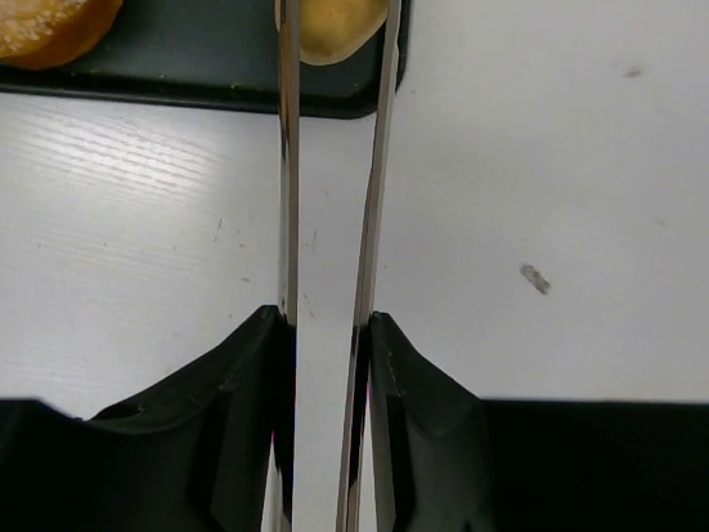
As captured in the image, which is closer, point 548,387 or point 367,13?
point 367,13

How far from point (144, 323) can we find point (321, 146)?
0.167m

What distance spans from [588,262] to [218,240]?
28.1cm

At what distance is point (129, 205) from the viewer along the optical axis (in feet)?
1.040

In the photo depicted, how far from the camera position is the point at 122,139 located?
12.13 inches

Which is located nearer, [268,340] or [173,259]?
[268,340]

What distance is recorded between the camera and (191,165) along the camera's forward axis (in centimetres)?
32.0

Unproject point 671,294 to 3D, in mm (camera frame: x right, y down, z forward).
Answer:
(262, 23, 420)

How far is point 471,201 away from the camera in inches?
14.38

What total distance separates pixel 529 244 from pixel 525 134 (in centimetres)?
8.1

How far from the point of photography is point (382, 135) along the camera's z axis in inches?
13.19

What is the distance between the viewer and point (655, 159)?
38.9cm

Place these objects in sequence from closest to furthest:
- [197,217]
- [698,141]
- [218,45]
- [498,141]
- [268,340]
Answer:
[268,340]
[218,45]
[197,217]
[498,141]
[698,141]

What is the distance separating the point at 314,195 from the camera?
340mm

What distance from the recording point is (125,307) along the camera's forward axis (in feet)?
1.081

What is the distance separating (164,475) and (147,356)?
1.035 feet

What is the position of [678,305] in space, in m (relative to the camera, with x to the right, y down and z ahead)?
(0.271, 0.033, 0.424)

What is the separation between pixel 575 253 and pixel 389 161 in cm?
16.6

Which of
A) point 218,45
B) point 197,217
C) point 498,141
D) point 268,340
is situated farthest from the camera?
point 498,141

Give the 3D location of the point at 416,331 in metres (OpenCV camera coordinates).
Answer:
(0.046, 0.049, 0.378)

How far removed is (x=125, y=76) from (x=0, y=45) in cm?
8.2

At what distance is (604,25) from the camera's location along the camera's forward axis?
0.356 m

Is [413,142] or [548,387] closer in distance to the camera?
[413,142]
